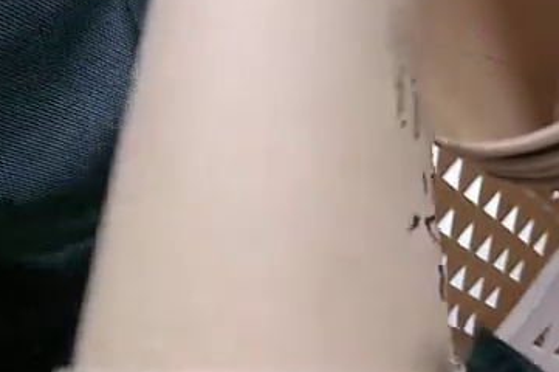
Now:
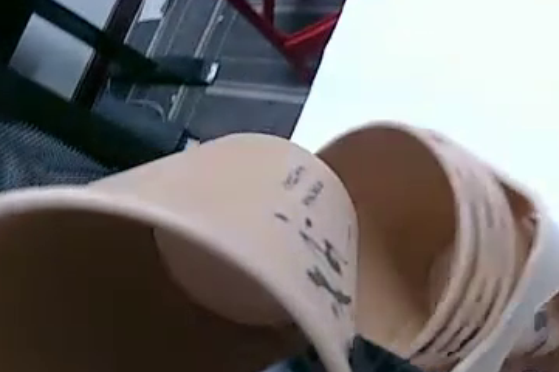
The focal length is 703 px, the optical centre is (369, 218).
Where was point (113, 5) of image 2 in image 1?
out of view
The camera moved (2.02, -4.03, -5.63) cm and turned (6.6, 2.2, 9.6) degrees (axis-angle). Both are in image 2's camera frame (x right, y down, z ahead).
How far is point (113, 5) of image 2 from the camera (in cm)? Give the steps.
Match in image 1: out of view, so can't triangulate
Depth ≈ 208.0 cm
